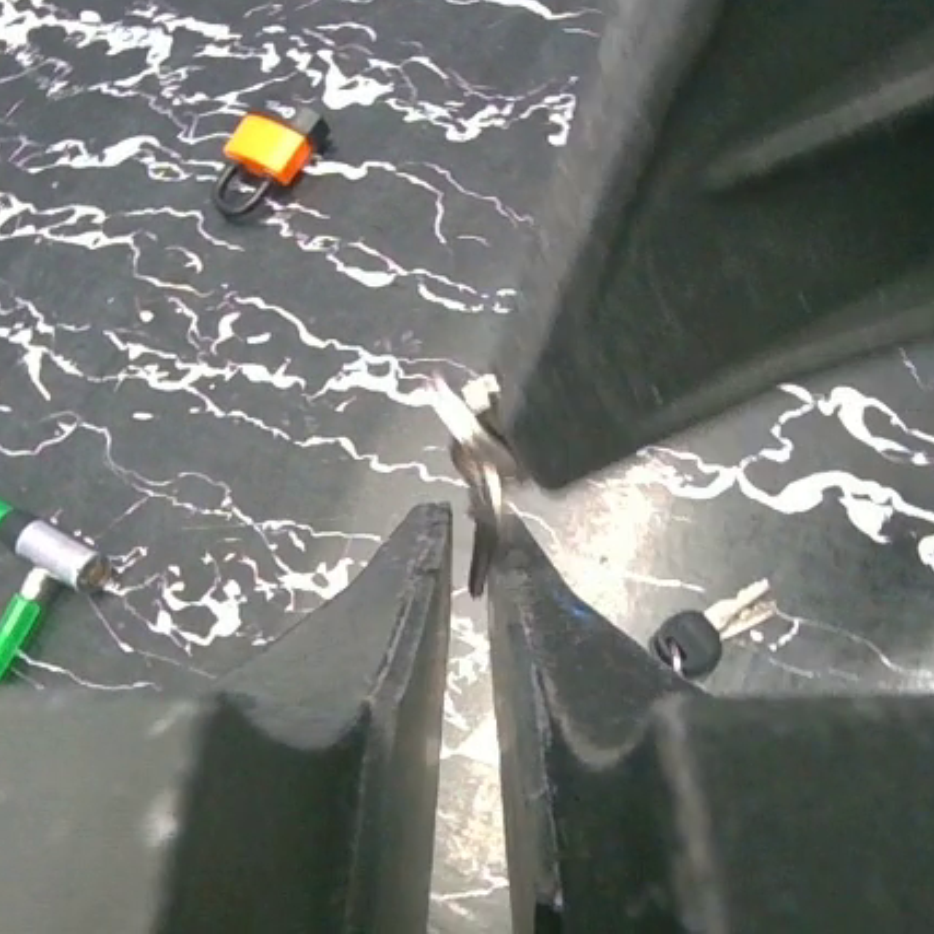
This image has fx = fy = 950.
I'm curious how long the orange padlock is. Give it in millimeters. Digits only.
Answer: 75
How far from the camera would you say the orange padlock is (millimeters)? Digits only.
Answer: 511
